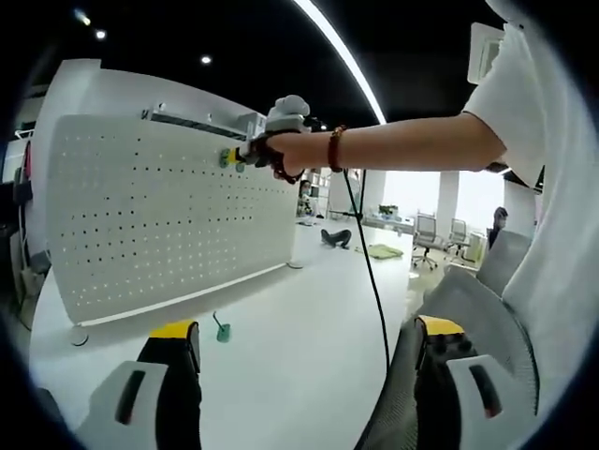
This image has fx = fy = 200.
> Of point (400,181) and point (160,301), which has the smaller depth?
point (160,301)
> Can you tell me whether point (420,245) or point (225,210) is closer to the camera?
point (225,210)
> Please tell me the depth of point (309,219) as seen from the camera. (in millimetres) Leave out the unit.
2006
